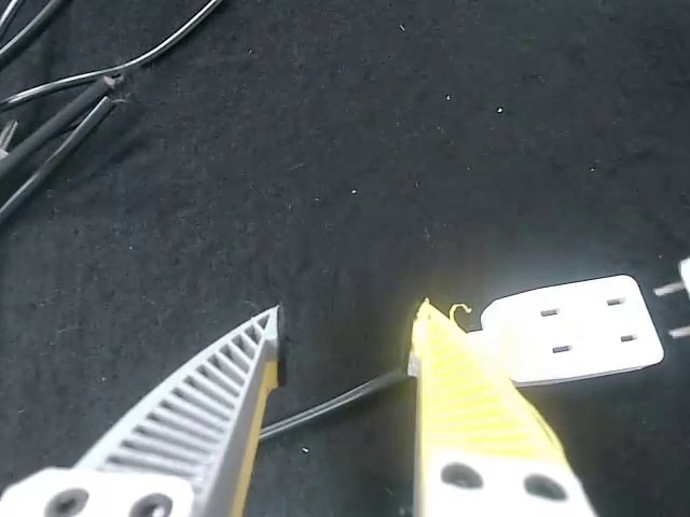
1. Compute the depth of the white socket block @ 573,329 in camera coordinates.
(A) 1.217 m
(B) 0.158 m
(C) 0.616 m
(D) 0.312 m
(B)
2. Compute the depth of point 225,274 in camera coordinates.
(A) 0.189 m
(B) 0.411 m
(C) 0.087 m
(D) 0.040 m
(A)
3. Compute the depth of point 662,70 in camera coordinates.
(A) 0.229 m
(B) 0.343 m
(C) 0.513 m
(A)
